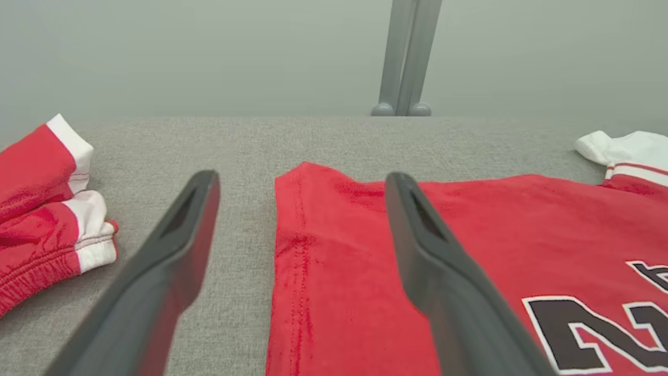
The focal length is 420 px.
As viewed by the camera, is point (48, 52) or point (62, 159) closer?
point (62, 159)

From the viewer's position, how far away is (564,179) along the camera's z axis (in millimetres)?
324

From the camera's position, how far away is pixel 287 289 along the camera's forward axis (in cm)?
22.9

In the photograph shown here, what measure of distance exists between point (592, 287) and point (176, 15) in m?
0.62

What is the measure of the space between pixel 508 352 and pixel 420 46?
692 mm

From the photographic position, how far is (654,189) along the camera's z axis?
12.92 inches

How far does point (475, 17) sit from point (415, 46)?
101mm

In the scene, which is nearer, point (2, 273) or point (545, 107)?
point (2, 273)

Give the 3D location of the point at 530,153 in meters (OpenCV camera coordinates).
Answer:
(0.174, -0.032, 0.388)

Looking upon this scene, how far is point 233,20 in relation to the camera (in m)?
0.63

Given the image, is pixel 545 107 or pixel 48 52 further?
pixel 545 107

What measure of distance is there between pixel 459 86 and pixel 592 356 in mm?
597

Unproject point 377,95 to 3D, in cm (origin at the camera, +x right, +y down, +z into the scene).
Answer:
(7.6, -16.6, 74.3)

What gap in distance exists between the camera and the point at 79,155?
276mm

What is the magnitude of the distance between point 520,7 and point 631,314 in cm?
57.4

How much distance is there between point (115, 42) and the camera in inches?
24.66

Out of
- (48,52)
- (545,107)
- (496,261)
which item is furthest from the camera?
(545,107)

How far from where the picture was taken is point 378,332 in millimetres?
223

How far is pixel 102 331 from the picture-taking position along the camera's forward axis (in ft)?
0.20

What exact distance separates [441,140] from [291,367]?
0.27m

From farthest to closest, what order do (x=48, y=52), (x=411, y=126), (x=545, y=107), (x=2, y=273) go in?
(x=545, y=107) > (x=48, y=52) > (x=411, y=126) > (x=2, y=273)

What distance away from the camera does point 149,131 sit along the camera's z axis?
382mm

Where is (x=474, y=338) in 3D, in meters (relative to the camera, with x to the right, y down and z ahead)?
(0.022, 0.024, 0.071)
